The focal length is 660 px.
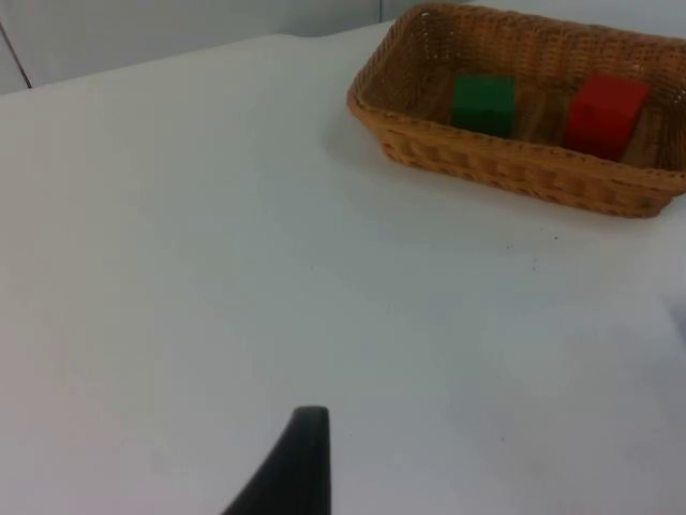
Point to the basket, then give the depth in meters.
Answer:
(504, 173), 0.541 meters

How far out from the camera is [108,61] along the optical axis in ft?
2.300

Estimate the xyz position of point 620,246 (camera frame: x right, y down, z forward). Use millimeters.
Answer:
(214, -18, 520)

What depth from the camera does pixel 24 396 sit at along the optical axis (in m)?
0.454

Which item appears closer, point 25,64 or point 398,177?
point 398,177

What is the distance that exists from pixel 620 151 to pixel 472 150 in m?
0.133

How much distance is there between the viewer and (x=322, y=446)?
9.9cm

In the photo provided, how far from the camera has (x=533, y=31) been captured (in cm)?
61.8

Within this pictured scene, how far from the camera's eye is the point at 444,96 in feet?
2.092

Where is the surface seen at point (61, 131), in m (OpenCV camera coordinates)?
(-0.278, -0.134, 0.644)

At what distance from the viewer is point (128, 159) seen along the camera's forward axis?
24.16 inches

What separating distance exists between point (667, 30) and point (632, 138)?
0.701 feet

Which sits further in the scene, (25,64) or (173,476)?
(25,64)

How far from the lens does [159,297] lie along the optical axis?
506 mm

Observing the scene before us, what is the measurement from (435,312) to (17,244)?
1.141 feet

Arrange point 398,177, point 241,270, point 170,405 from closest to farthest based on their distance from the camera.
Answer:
point 170,405 < point 241,270 < point 398,177

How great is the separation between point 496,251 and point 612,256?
88 mm

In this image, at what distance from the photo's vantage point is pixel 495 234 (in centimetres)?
53.4
